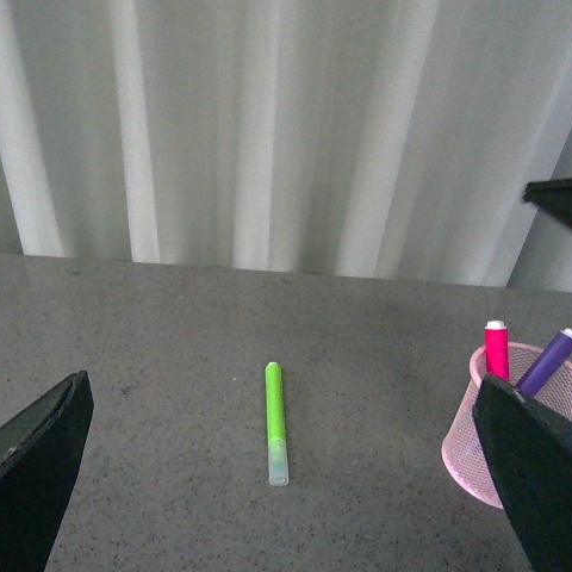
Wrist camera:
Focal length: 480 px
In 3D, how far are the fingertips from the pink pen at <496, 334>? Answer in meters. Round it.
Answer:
Estimated at 0.27 m.
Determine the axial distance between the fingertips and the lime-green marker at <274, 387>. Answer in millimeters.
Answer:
270 mm ahead.
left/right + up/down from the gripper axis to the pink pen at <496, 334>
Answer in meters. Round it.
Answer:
Aligning the claw with the pink pen at <496, 334> in the tool frame takes 0.16 m right and 0.11 m down.
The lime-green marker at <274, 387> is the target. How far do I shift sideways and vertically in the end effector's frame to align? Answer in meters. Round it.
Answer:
It's 0.03 m right and 0.24 m down in the gripper's frame.
